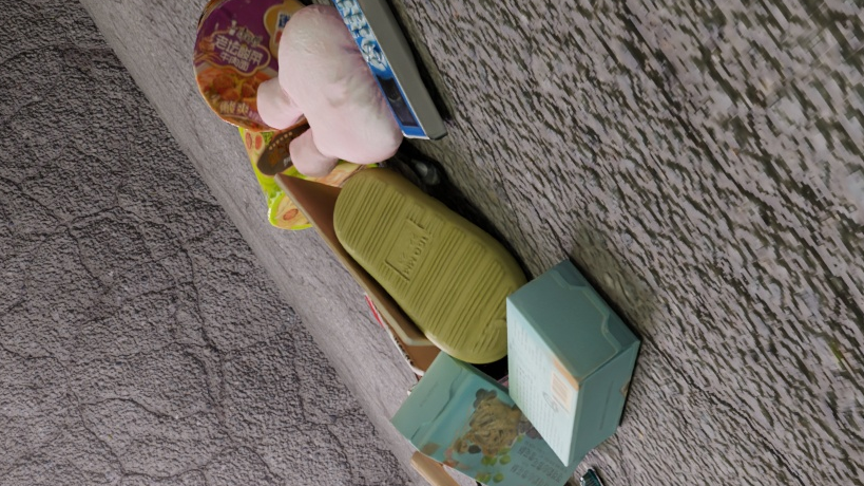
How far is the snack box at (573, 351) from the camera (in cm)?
66.5
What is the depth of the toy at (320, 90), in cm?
72.9
